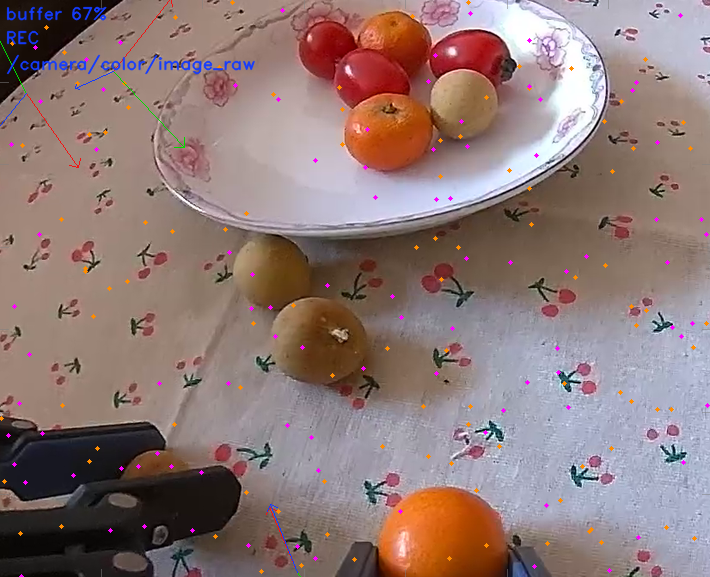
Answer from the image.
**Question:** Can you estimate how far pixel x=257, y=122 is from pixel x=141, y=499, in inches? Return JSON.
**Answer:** {"answer_in": 7.5}

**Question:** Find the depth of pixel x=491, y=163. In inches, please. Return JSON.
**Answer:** {"answer_in": 9.6}

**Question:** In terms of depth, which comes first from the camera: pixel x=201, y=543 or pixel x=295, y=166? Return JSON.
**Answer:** {"answer": "pixel x=201, y=543"}

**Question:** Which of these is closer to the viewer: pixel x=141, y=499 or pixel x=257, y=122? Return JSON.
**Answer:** {"answer": "pixel x=141, y=499"}

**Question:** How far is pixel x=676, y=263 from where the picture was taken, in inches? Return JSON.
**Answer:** {"answer_in": 8.2}

